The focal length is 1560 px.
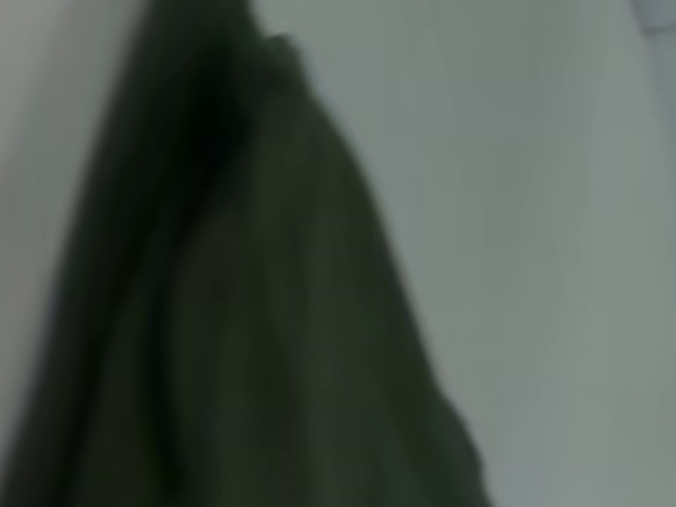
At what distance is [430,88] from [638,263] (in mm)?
418

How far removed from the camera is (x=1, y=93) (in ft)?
0.893

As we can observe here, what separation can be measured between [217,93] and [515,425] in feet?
0.927

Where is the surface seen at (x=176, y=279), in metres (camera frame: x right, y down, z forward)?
(-0.029, 0.005, 0.281)

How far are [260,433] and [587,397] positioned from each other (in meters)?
0.470

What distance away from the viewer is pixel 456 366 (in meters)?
0.517

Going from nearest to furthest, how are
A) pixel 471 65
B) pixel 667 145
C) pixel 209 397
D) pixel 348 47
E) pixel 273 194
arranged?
pixel 209 397, pixel 273 194, pixel 348 47, pixel 471 65, pixel 667 145

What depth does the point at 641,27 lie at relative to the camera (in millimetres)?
1069

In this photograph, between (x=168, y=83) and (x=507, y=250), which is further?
(x=507, y=250)

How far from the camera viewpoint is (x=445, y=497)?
456 millimetres

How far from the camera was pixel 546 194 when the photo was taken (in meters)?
0.697

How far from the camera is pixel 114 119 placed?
1.023 ft

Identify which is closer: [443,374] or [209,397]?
[209,397]

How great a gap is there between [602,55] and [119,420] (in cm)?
68.3

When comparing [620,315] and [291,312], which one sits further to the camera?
[620,315]

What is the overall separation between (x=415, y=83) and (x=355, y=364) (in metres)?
0.149

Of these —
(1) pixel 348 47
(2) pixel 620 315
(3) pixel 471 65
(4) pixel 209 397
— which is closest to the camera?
(4) pixel 209 397

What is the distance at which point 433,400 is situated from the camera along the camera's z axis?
17.69 inches

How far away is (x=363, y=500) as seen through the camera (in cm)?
39.8

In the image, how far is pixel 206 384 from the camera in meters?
0.260

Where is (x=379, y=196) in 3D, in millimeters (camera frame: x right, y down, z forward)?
(12, -17, 467)

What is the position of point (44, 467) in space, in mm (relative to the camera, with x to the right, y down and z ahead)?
(-49, 35, 261)

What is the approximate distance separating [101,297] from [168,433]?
41mm
